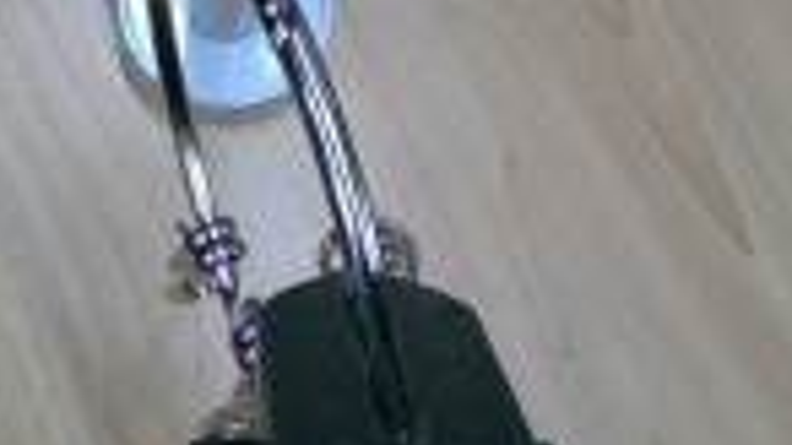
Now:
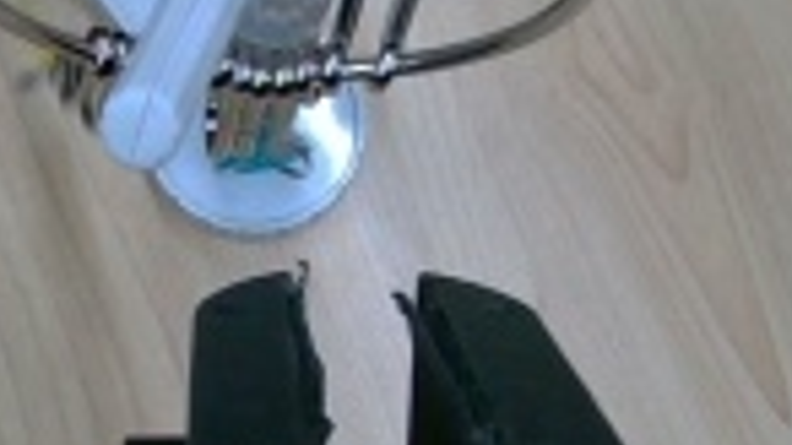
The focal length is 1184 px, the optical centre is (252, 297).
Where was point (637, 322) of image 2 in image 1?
[600, 171]
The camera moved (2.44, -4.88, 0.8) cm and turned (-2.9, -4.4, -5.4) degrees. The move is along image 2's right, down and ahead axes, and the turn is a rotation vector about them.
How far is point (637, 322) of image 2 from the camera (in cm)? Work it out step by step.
In image 1: (600, 171)
Lens distortion: small
Without the rotation = (600, 171) rotated by (2.9, 4.4, 5.4) degrees = (717, 145)
Shift in y = 145 - 322 = -177 px
Pixels from centre = 145 - 297 = -152 px
Depth = (focal length · move down - pixels from centre · move ahead) / shift = (1184 · (-4.88) - (-152) · 0.8) / (-177) = (-5777.92 - (-121.6)) / (-177) = -5656.32 / (-177) = 32.0 cm
